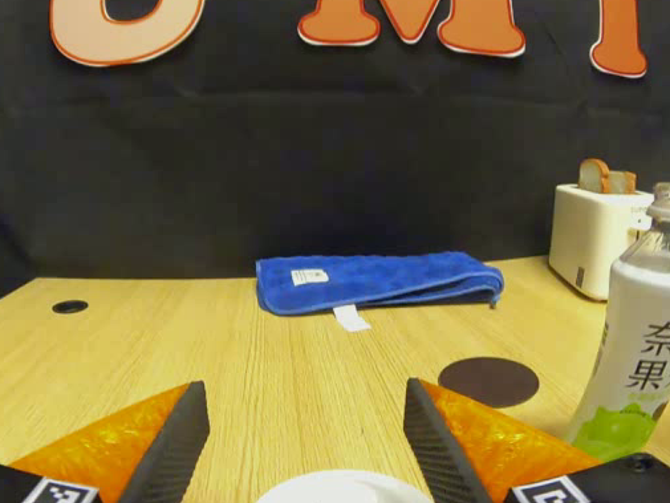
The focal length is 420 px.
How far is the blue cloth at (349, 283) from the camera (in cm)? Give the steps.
Actual size ≈ 35.5 cm
Edges: (256, 288), (501, 275)
Size in pixels = √((501 − 256)² + (288 − 275)²) = 245 px
Depth = focal length × actual size / size in pixels = 420 × 35.5 / 245 = 60.9 cm
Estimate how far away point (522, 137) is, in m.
0.63
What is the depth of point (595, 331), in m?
0.41
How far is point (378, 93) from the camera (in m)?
0.61
